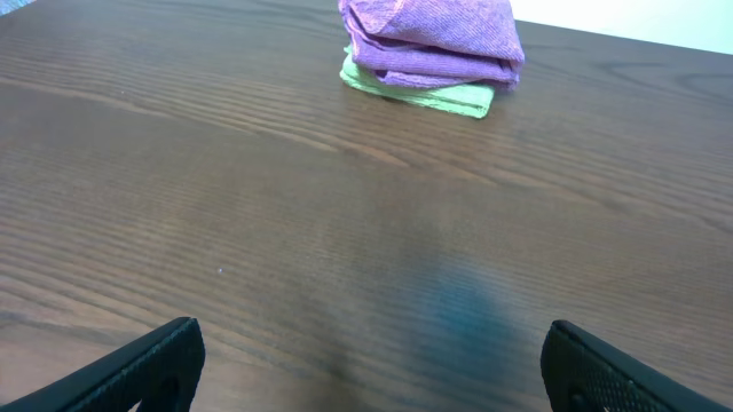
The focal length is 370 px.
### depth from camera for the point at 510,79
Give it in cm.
around 35.2 centimeters

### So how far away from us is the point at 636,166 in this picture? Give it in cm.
around 33.2 centimeters

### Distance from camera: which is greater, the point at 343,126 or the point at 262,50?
the point at 262,50

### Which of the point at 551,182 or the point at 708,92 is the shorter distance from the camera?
the point at 551,182

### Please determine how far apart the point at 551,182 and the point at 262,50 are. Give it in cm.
around 33.5 centimeters

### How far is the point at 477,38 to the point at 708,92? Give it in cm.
around 32.5 centimeters

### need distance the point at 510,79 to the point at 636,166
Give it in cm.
around 13.8 centimeters

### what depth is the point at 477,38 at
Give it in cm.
around 31.1 centimeters

